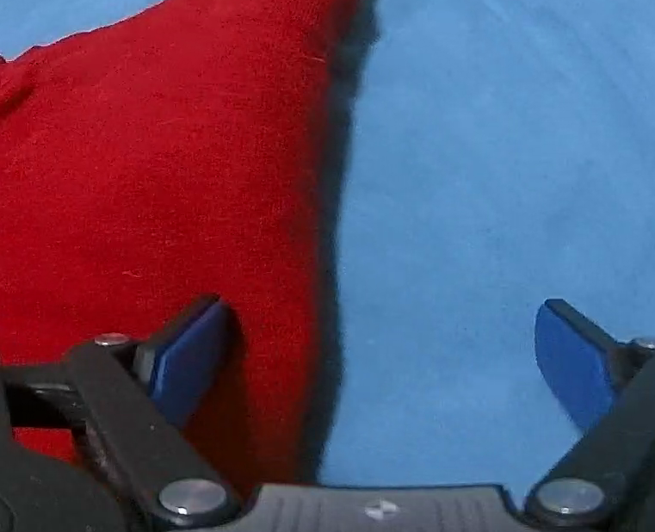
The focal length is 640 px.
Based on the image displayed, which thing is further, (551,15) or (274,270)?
(551,15)

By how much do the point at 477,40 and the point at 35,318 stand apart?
0.586 feet

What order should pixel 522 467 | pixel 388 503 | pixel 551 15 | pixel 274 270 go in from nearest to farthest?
pixel 388 503, pixel 522 467, pixel 274 270, pixel 551 15

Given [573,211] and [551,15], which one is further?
[551,15]

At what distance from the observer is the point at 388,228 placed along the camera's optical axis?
0.19m

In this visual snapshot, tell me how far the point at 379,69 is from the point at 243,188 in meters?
0.08

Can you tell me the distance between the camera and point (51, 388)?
0.09 metres

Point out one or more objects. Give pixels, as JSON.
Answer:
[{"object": "red garment", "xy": [95, 180]}]

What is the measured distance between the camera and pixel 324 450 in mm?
152

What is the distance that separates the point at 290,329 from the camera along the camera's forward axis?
160 millimetres

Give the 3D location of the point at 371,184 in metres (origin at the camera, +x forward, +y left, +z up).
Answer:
(0.198, -0.014, 0.025)

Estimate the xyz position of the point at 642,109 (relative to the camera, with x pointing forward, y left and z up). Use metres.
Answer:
(0.181, -0.100, 0.048)

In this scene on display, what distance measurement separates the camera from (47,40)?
0.33 meters

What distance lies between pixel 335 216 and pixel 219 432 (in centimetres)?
8.3

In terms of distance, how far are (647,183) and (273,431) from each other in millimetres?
122

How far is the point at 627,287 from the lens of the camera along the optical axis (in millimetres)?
151

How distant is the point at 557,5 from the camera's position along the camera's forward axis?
223 mm

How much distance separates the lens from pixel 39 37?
0.34 metres
